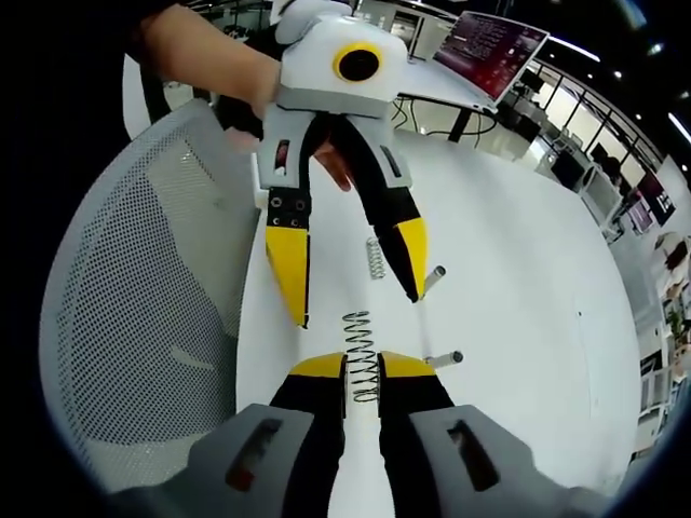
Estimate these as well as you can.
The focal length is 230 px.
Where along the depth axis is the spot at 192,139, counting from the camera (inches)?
The distance from the camera to the spot at 192,139 is 6.8 inches.

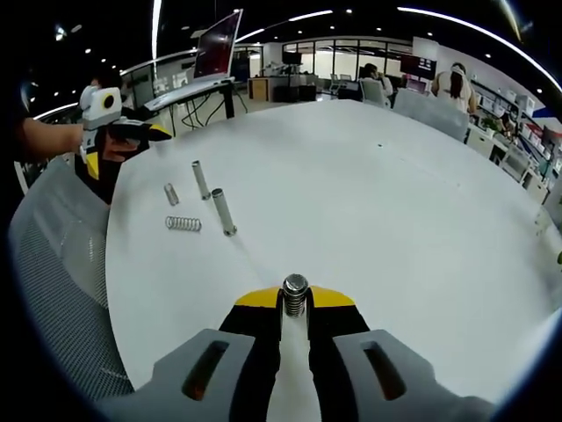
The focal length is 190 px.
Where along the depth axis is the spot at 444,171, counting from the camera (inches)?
The distance from the camera to the spot at 444,171 is 12.7 inches.

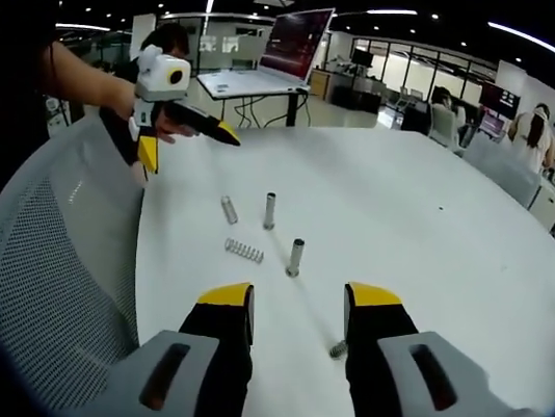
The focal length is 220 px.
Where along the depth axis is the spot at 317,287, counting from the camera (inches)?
The distance from the camera to the spot at 317,287 is 9.9 inches.

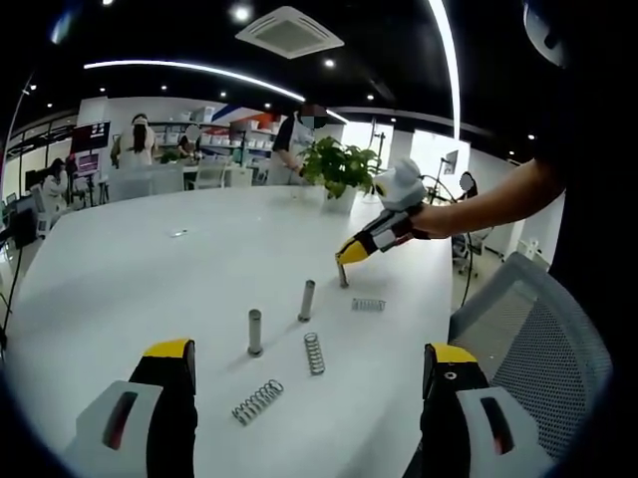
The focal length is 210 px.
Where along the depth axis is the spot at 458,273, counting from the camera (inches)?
The distance from the camera to the spot at 458,273 is 103.4 inches.

